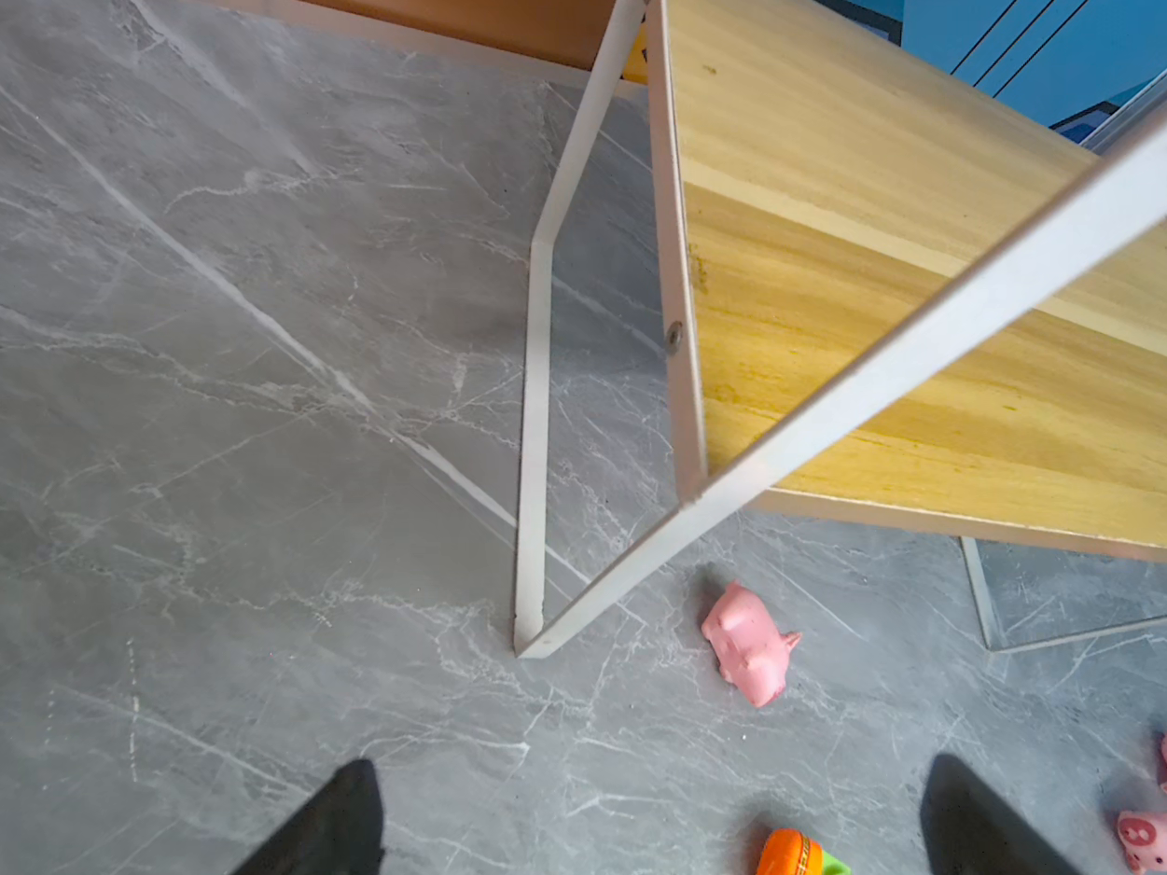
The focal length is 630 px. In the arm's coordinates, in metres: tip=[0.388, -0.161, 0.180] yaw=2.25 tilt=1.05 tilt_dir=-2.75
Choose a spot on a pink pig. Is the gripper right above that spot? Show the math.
Pink pig: pixel (749, 645)
Where the gripper would land: (457, 806)
Gap right in the picture ≈ 0.109 m
Gap up in the picture ≈ 0.056 m
Picture right, in the arm's axes = (cos(yaw), sin(yaw)) = (cos(2.25), sin(2.25)) = (-0.628, 0.778)
Picture up, in the arm's axes = (-sin(yaw), cos(yaw)) = (-0.778, -0.628)
Move = gap right × picture right + gap up × picture up = 0.109 × (-0.628, 0.778) + 0.056 × (-0.778, -0.628) = (-0.112, 0.050) m
Target = tip + move = (0.388, -0.161) + (-0.112, 0.050) = (0.276, -0.111) m
Length of the move = √((-0.112)² + 0.050²) = 0.123 m
Lined up (within 0.02 m)? 0.123 ≥ 0.02, so no
